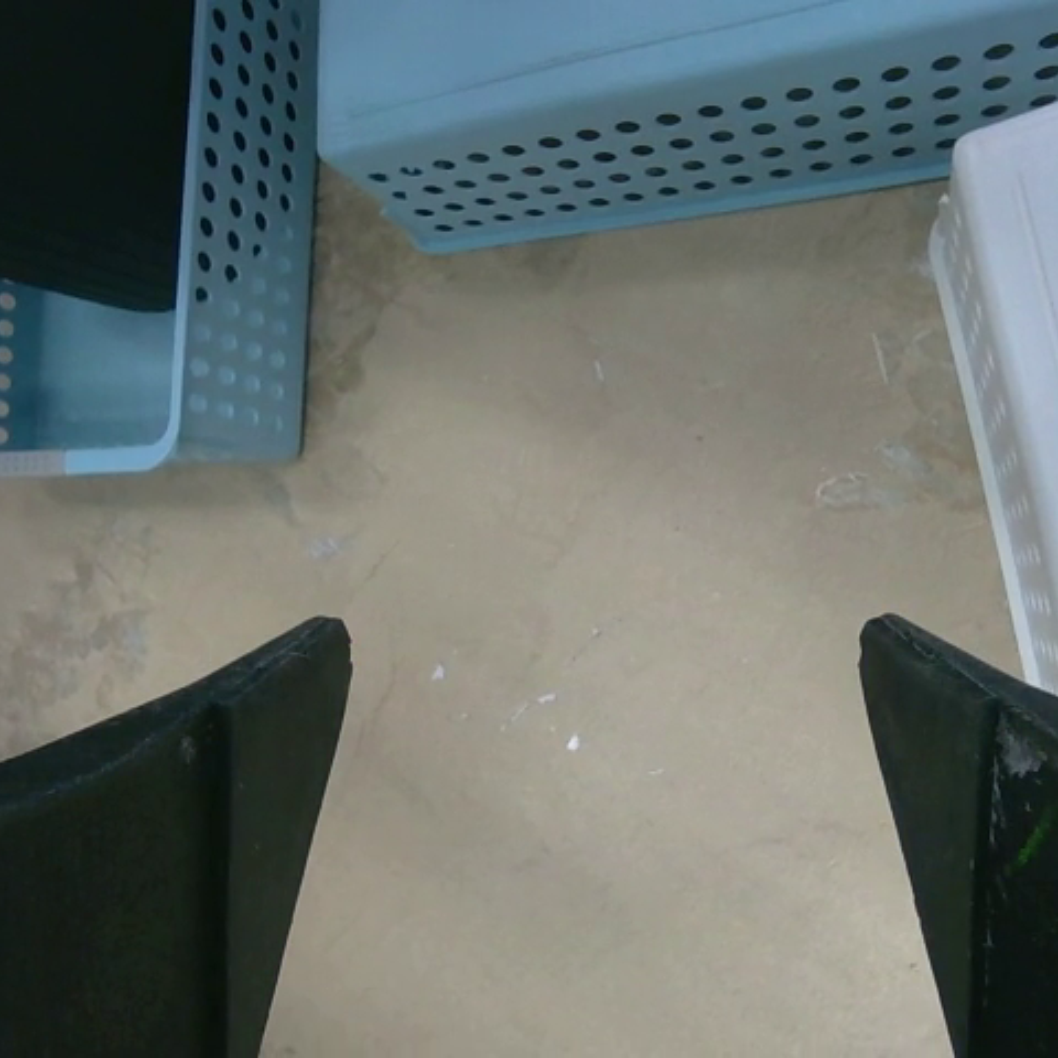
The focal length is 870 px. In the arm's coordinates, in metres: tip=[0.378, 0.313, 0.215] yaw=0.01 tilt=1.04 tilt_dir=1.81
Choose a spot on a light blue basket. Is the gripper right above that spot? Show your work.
Light blue basket: at (519, 120)
Spot straight below the gripper: (797, 629)
Gap right in the image ≈ -0.074 m
Gap up in the image ≈ 0.175 m
Image right, in the arm's axes = (cos(yaw), sin(yaw)) = (cos(0.01), sin(0.01)) = (1.000, 0.010)
Image up, in the arm's axes = (-sin(yaw), cos(yaw)) = (-0.010, 1.000)
Move = gap right · image right + gap up · image up = -0.074 · (1.000, 0.010) + 0.175 · (-0.010, 1.000) = (-0.076, 0.174) m
Goal = tip + move = (0.378, 0.313) + (-0.076, 0.174) = (0.302, 0.487) m
Distance to move = √((-0.076)² + 0.174²) = 0.190 m
Lined up (within 0.02 m)? 0.190 ≥ 0.02, so no
